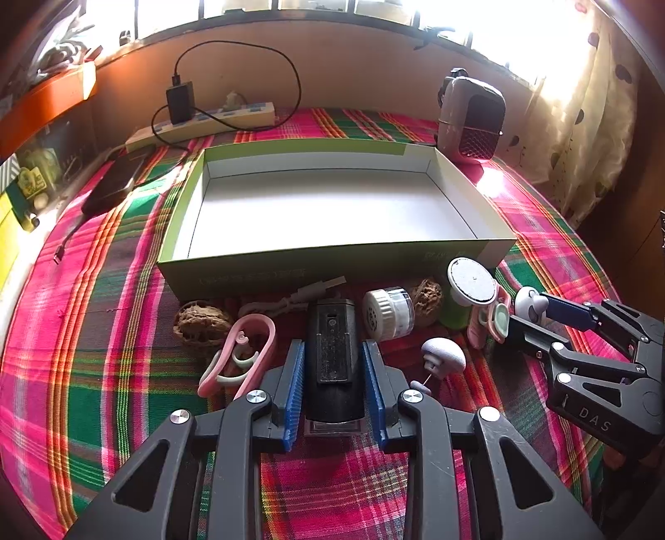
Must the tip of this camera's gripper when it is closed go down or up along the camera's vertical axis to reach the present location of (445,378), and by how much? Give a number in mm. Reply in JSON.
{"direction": "down", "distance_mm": 19}

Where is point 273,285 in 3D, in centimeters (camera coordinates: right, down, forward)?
(-3.4, 0.2, 14.5)

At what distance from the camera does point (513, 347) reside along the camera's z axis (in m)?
0.138

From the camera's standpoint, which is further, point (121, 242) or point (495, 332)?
point (121, 242)

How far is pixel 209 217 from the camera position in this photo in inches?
7.22

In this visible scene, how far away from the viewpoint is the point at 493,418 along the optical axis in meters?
0.059

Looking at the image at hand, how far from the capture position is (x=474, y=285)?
127mm

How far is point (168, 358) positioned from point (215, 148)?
184 millimetres

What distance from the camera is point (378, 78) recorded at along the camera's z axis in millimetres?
390

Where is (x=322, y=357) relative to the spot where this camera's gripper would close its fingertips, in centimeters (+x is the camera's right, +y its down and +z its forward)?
(-0.4, -0.2, -2.3)

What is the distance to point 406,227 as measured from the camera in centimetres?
19.8

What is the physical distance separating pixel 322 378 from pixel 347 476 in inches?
2.00

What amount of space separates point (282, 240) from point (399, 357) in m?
0.109

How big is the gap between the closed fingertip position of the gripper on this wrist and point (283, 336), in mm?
27

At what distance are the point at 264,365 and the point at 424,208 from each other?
0.628 ft

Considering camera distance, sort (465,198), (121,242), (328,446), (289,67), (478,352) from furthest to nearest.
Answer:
(289,67), (465,198), (121,242), (478,352), (328,446)

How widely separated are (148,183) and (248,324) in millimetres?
239

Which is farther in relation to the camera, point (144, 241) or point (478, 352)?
point (144, 241)

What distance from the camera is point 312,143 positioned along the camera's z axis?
21.6cm

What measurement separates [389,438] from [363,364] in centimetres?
4.6

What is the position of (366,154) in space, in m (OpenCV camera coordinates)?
(0.034, -0.129, 0.234)

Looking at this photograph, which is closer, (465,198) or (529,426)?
(529,426)

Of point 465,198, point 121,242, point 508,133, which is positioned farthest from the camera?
point 508,133

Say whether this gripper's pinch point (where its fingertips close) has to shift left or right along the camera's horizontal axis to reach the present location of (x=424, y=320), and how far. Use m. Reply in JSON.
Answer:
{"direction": "right", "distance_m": 0.050}

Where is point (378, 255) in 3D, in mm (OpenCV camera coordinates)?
(25, -15, 139)

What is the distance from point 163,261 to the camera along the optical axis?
11.1 cm

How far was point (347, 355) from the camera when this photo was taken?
107 mm
